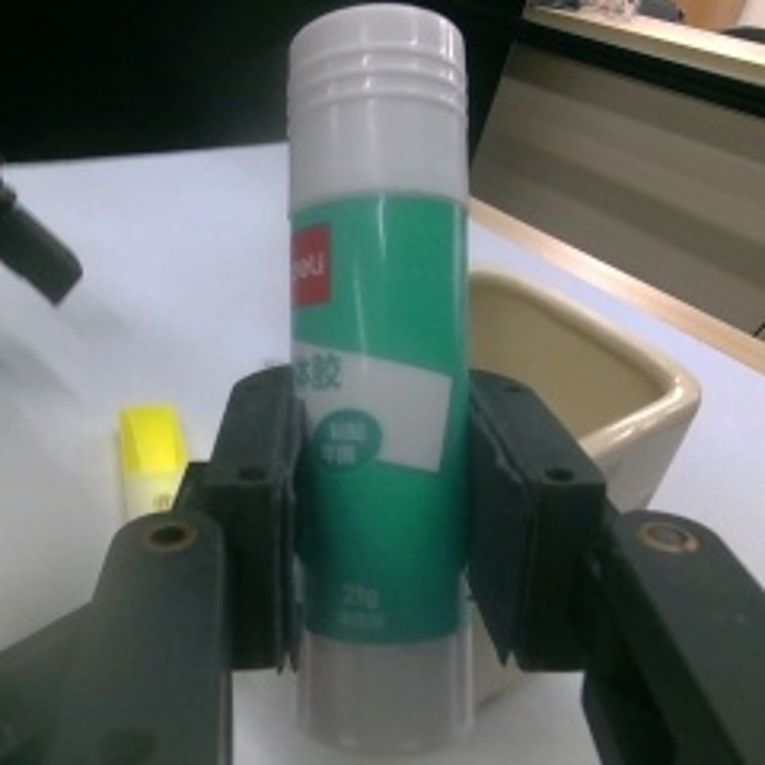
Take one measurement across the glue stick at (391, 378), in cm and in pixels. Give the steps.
Real span ~ 2.3 cm
Edges: (295, 379), (467, 378)
Span in pixels = sqrt((467 - 295)**2 + (379 - 378)**2) = 172 px
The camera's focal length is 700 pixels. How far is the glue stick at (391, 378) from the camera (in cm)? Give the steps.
Distance = focal length * real span / span in pixels = 700 * 2.3 / 172 = 9.4 cm
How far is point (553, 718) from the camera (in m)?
0.212
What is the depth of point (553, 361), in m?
0.205
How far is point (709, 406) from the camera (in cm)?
37.4
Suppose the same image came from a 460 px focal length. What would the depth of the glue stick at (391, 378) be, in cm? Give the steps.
Distance = focal length * real span / span in pixels = 460 * 2.3 / 172 = 6.2 cm
